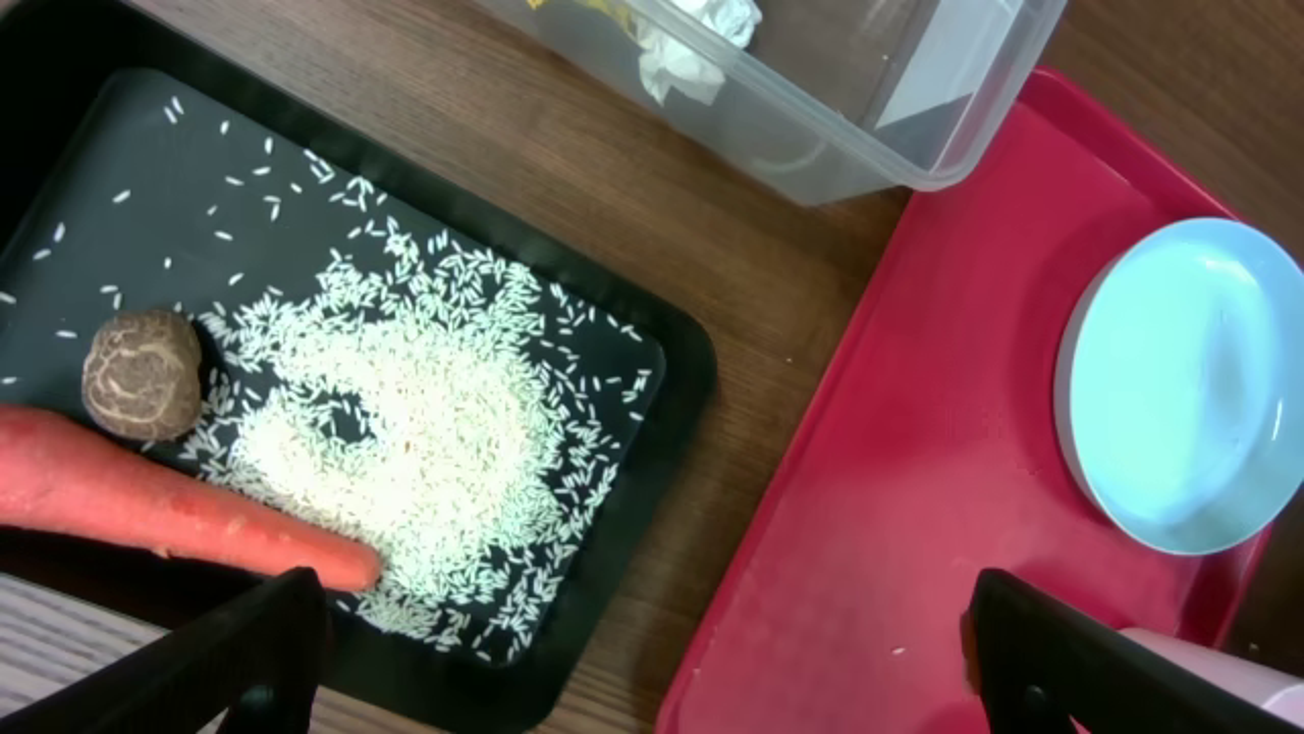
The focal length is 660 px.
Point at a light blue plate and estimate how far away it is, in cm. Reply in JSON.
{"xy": [1178, 370], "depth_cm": 37.8}
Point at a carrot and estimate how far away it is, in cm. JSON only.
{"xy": [84, 490], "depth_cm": 22.5}
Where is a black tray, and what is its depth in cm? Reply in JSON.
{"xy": [441, 690], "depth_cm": 28.0}
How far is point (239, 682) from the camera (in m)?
0.075
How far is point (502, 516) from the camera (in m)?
0.291
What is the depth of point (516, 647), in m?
0.296
